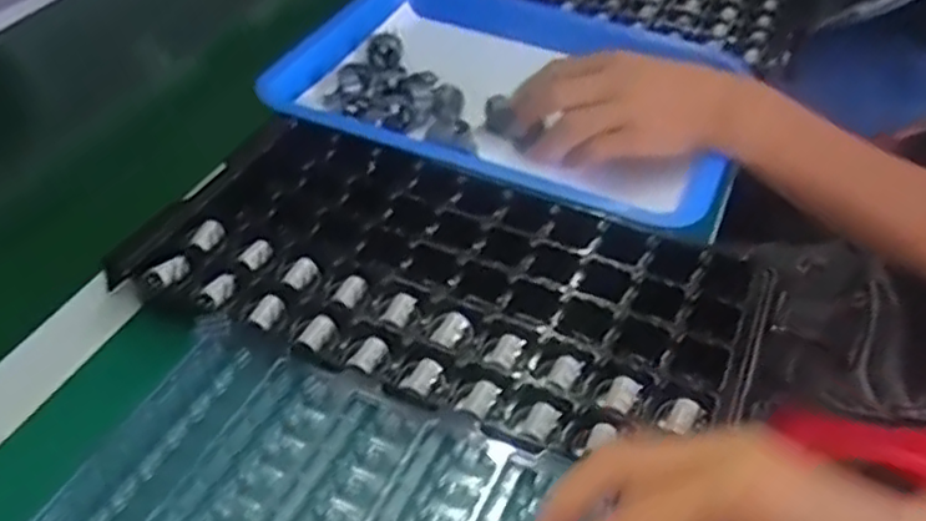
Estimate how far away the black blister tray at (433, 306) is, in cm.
47.1
